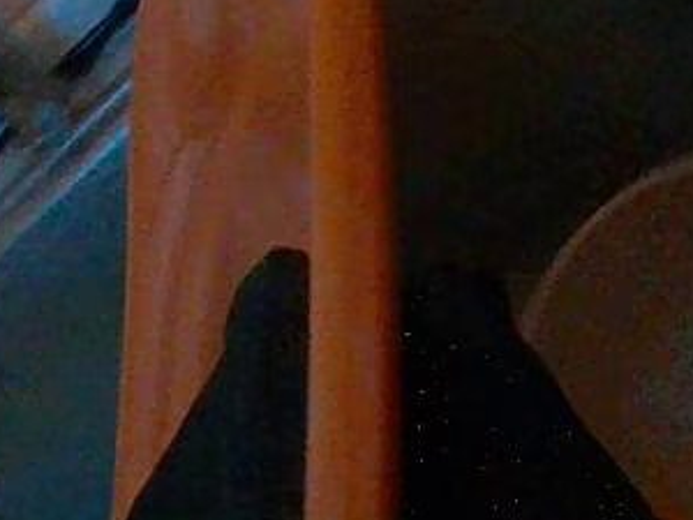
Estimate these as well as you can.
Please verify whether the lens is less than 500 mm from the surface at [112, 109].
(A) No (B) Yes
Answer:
B
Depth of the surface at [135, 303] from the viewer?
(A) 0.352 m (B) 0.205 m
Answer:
B
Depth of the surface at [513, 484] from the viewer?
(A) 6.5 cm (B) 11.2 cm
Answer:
A
